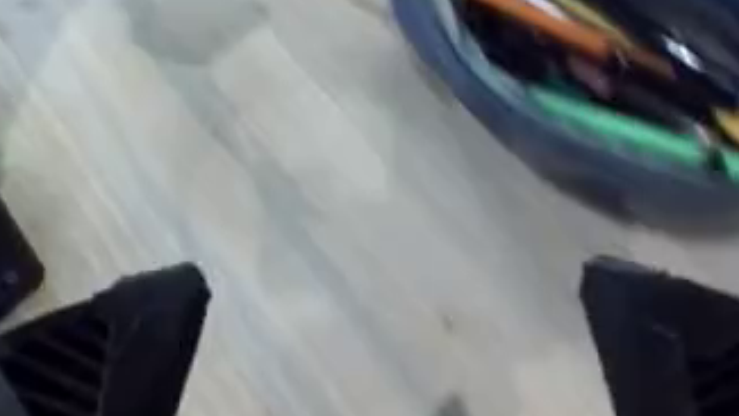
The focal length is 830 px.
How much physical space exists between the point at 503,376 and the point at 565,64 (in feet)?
0.51

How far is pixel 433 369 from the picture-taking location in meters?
0.42

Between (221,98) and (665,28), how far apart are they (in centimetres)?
25.1

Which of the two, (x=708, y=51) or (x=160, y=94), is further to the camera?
(x=160, y=94)

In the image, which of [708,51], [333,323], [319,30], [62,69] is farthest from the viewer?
[62,69]

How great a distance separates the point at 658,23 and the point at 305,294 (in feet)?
0.73

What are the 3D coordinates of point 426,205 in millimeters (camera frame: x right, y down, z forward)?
(30, -1, 441)

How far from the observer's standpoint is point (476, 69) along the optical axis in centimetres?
36.7

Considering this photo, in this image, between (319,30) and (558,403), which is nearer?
(558,403)

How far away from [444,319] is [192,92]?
0.680ft

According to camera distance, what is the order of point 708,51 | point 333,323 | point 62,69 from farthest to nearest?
point 62,69 → point 333,323 → point 708,51

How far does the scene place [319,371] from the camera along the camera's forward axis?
1.427 ft

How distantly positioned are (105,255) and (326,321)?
5.67 inches

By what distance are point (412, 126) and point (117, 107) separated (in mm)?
189

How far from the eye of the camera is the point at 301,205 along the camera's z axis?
0.46 m

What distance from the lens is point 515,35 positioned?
1.330 ft

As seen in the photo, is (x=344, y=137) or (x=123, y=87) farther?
(x=123, y=87)

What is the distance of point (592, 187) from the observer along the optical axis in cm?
41.7

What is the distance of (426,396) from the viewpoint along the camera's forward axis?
0.42 metres

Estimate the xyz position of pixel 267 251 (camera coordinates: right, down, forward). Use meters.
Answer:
(-0.056, 0.024, 0.461)

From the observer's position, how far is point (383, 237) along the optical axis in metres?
0.44

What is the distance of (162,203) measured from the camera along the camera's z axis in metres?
0.49

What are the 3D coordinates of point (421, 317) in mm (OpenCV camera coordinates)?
(27, 56, 426)
